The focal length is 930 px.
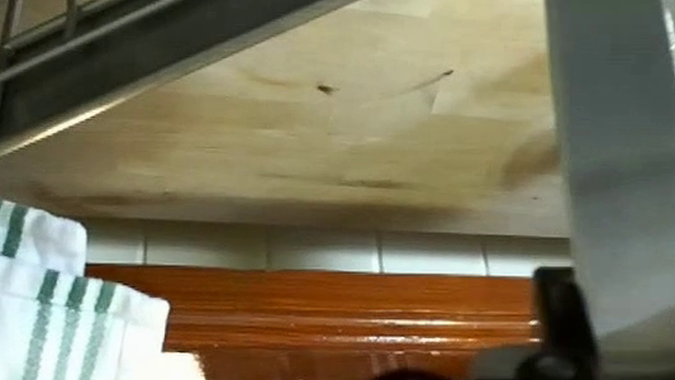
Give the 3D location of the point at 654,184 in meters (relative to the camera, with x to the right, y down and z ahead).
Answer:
(0.051, -0.001, 0.144)

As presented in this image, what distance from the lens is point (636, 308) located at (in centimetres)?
14.4

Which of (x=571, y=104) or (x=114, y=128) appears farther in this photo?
(x=114, y=128)

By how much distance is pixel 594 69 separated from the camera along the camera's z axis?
150 mm

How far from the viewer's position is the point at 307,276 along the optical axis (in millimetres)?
449

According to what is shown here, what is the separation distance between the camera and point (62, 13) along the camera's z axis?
411mm

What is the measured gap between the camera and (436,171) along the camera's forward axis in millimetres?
584

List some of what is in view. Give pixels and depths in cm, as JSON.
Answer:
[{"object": "knife", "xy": [612, 62], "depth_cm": 14.9}]

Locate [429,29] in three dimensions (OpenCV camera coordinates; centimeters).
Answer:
(5.0, -8.5, 49.3)

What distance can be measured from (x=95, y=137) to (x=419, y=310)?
0.22m

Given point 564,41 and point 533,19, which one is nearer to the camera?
point 564,41

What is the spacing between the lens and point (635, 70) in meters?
0.15

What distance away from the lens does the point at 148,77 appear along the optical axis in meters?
0.35

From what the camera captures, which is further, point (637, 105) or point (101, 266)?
point (101, 266)

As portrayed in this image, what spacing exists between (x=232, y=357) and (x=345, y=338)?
53 mm

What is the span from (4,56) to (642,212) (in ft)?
1.06

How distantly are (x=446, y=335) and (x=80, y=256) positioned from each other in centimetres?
17.0

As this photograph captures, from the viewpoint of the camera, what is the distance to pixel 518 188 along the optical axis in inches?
23.67
